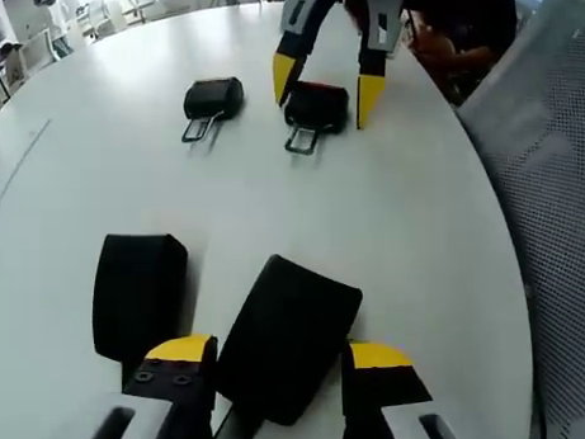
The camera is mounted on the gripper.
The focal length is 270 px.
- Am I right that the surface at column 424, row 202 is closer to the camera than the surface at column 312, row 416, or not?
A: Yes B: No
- B
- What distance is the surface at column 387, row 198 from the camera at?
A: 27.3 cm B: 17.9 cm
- B
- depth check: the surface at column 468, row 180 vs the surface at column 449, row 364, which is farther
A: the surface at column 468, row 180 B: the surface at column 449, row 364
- A
